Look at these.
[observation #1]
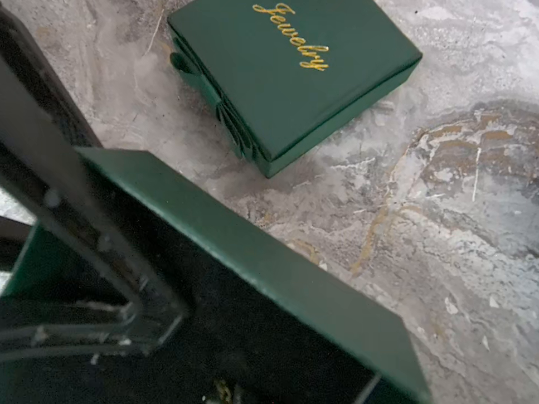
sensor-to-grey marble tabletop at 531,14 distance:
23 centimetres
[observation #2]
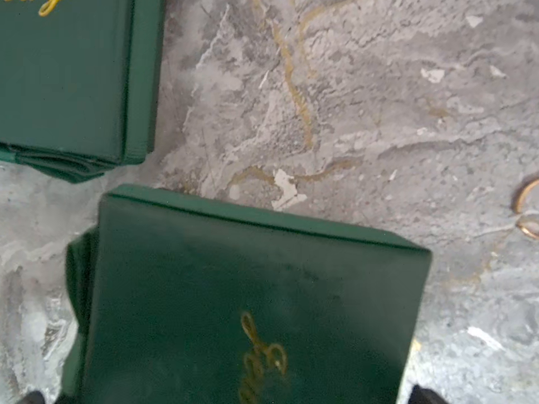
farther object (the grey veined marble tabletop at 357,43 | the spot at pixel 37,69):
the grey veined marble tabletop at 357,43
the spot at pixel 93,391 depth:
9 centimetres
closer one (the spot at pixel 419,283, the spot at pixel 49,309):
the spot at pixel 419,283
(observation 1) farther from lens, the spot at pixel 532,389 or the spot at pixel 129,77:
the spot at pixel 129,77
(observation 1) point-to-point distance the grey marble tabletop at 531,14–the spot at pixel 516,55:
3 centimetres
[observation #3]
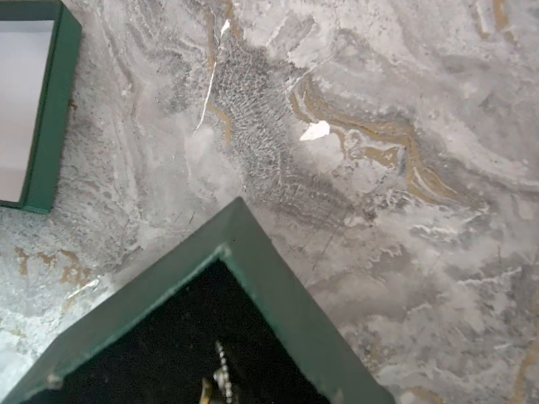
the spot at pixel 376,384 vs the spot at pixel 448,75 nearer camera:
the spot at pixel 376,384
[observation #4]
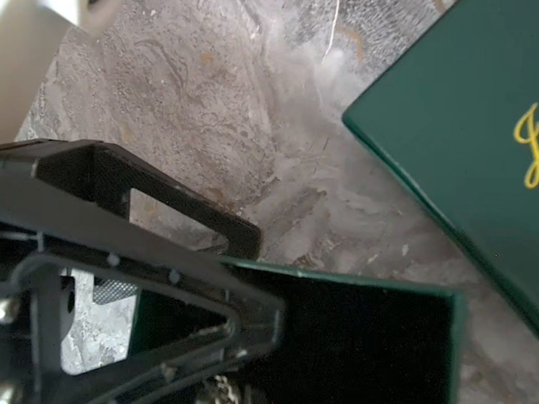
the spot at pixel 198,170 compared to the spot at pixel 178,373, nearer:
the spot at pixel 178,373
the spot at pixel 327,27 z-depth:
16 centimetres
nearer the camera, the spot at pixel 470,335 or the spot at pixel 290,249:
the spot at pixel 470,335
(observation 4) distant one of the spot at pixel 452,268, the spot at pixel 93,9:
the spot at pixel 452,268
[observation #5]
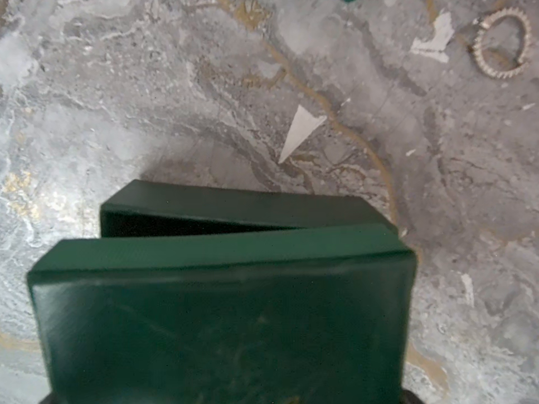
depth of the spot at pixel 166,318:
8 centimetres
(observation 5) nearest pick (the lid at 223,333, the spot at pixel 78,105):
the lid at 223,333
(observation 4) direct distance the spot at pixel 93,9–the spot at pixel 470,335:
15 centimetres
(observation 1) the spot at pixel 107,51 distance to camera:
21 centimetres
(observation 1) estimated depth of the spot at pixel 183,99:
20 centimetres
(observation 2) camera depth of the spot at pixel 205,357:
9 centimetres
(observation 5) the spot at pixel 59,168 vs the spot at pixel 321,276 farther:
the spot at pixel 59,168
